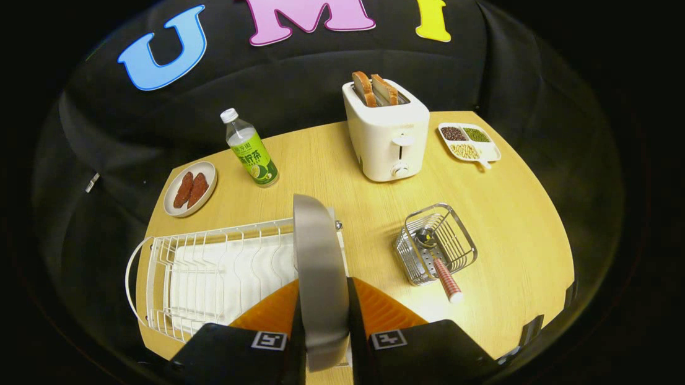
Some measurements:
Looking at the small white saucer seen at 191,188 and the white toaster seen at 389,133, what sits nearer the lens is the white toaster.
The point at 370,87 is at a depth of 297 mm.
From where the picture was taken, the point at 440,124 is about 486 mm away.
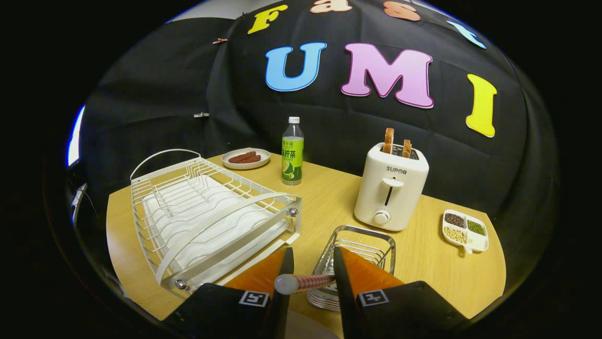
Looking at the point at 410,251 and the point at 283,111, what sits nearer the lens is the point at 410,251.
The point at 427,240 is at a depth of 246 mm.
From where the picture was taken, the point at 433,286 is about 136 mm away.
